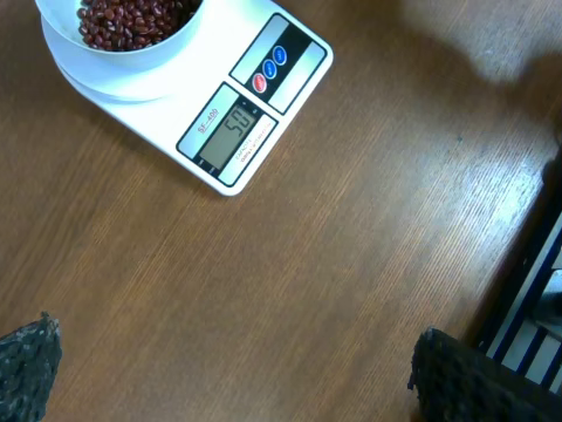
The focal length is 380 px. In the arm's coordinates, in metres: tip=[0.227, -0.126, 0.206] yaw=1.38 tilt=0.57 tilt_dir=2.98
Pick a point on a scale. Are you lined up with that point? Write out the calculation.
Scale: pixel (260, 100)
Where the gripper would land: (246, 284)
Gap right in the image ≈ 0.010 m
Gap up in the image ≈ 0.149 m
Image right, in the arm's axes = (cos(yaw), sin(yaw)) = (cos(1.38), sin(1.38)) = (0.190, 0.982)
Image up, in the arm's axes = (-sin(yaw), cos(yaw)) = (-0.982, 0.190)
Move = gap right · image right + gap up · image up = 0.010 · (0.190, 0.982) + 0.149 · (-0.982, 0.190) = (-0.144, 0.038) m
New position = tip + move = (0.227, -0.126) + (-0.144, 0.038) = (0.083, -0.088) m
Length of the move = √((-0.144)² + 0.038²) = 0.149 m
Lined up (within 0.02 m)? 0.149 ≥ 0.02, so no
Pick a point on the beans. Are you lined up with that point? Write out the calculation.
Beans: pixel (131, 18)
Where the gripper would land: (246, 284)
Gap right in the image ≈ -0.085 m
Gap up in the image ≈ 0.193 m
Image right, in the arm's axes = (cos(yaw), sin(yaw)) = (cos(1.38), sin(1.38)) = (0.190, 0.982)
Image up, in the arm's axes = (-sin(yaw), cos(yaw)) = (-0.982, 0.190)
Move = gap right · image right + gap up · image up = -0.085 · (0.190, 0.982) + 0.193 · (-0.982, 0.190) = (-0.206, -0.047) m
New position = tip + move = (0.227, -0.126) + (-0.206, -0.047) = (0.021, -0.173) m
Length of the move = √((-0.206)² + (-0.047)²) = 0.211 m
Lined up (within 0.02 m)? 0.211 ≥ 0.02, so no
